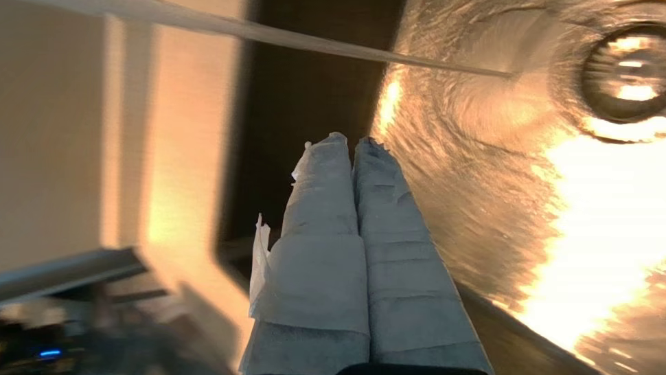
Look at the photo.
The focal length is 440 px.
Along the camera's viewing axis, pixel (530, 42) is 442 millimetres out.
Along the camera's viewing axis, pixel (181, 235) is 520 millimetres out.
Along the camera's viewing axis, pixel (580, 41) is 415 millimetres out.
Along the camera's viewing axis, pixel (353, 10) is 480 millimetres out.
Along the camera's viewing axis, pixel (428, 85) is 517 millimetres out.
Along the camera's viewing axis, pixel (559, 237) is 460 millimetres out.
